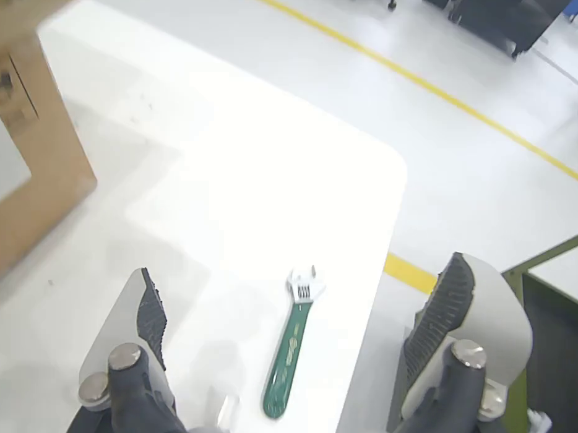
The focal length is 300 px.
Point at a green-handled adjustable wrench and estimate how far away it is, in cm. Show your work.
Location: (289, 345)
Edge pixels: (276, 419), (309, 265)
Size in pixels = sqrt((309 - 276)^2 + (419 - 265)^2) = 157 px
Physical size ≈ 15.6 cm
Distance from the camera = focal length * physical size / size in pixels = 300 * 15.6 / 157 = 29.8 cm
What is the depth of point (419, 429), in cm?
6.5
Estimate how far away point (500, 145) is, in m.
1.79
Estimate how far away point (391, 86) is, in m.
1.72
